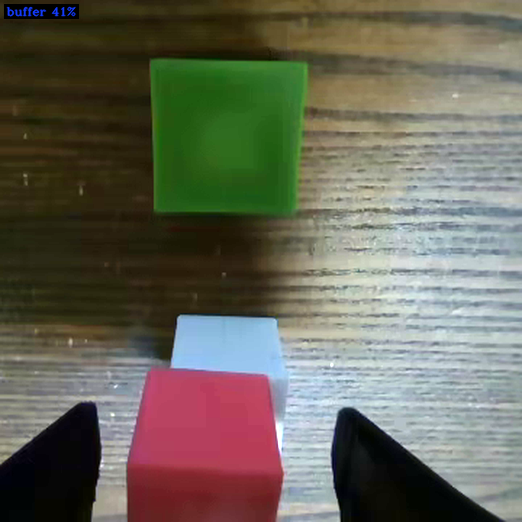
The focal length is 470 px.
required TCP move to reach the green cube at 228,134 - Right by 0 in, then up by 2 in, then forward by 1 in
